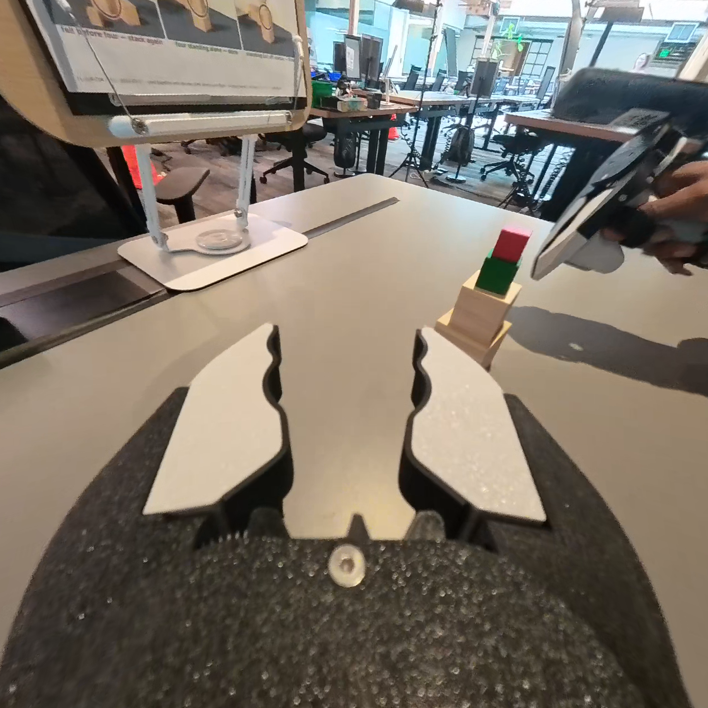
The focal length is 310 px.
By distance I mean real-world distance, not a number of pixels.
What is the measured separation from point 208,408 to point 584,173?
207.6 centimetres

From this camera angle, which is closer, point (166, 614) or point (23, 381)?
point (166, 614)

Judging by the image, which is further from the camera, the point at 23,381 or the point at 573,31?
the point at 573,31

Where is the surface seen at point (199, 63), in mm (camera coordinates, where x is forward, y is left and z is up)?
(303, 152, 286)

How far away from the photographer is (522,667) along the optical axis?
0.134ft

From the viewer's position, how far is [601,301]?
436 mm

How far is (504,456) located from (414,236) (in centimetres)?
53.0

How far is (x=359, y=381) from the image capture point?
0.939ft

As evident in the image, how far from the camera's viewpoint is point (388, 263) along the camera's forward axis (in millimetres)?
463

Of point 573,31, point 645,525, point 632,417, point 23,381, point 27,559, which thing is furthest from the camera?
point 573,31

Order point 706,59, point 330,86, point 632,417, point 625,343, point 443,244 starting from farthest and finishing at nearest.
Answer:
point 706,59 → point 330,86 → point 443,244 → point 625,343 → point 632,417

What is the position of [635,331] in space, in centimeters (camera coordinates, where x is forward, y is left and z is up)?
(38.7, -34.7, 2.7)

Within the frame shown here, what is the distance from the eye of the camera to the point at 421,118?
2.963 metres

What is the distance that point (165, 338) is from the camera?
0.303 meters

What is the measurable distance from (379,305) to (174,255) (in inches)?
11.22

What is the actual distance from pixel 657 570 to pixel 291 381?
27.8 cm

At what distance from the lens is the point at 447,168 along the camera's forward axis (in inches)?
164.90

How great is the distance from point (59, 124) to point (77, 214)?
549mm

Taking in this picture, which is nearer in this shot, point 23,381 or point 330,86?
point 23,381

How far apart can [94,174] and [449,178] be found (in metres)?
3.986

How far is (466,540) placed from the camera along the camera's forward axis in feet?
0.217

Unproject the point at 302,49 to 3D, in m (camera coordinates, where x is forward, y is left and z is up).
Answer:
(0.382, 0.064, 0.378)

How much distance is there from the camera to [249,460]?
69 millimetres
